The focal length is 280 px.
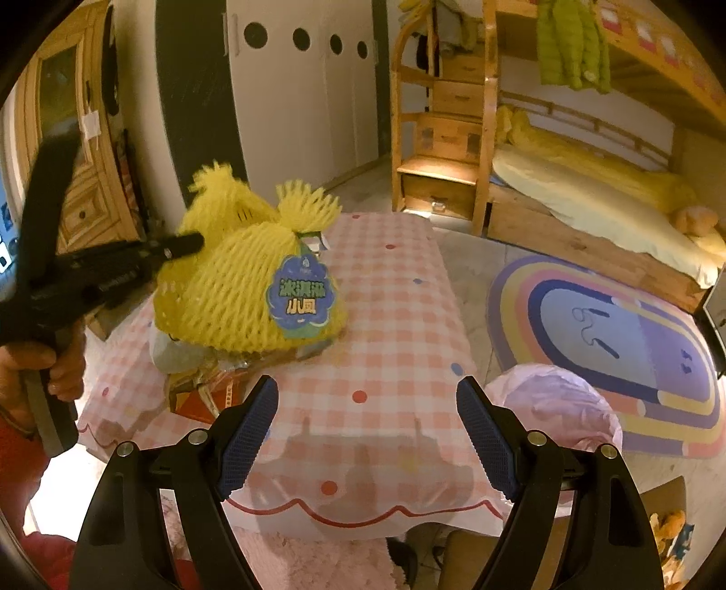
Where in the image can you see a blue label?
(303, 295)

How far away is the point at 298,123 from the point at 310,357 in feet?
5.30

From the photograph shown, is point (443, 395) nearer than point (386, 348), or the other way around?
point (443, 395)

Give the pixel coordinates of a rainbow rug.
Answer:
[613, 345]

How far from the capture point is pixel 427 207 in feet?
4.82

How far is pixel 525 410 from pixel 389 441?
0.40m

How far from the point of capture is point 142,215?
1.05 meters

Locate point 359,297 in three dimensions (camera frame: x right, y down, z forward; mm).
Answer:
(-8, -14, 327)

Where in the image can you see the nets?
(227, 300)

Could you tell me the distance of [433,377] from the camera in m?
0.24

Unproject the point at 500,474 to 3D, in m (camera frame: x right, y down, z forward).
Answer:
(0.041, 0.050, 0.067)

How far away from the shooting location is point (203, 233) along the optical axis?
0.626 feet

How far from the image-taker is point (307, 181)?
1.63 meters

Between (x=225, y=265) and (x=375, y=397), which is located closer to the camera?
(x=225, y=265)

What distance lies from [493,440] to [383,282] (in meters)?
0.28

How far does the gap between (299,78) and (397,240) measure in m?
1.51

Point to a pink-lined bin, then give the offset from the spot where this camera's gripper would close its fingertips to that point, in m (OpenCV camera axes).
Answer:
(554, 404), offset (0.353, 0.144, 0.291)

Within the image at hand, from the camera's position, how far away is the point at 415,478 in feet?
0.57

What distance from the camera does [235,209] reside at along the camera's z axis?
0.682ft

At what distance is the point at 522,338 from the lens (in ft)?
2.62

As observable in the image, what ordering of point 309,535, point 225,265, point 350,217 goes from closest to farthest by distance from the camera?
point 309,535, point 225,265, point 350,217
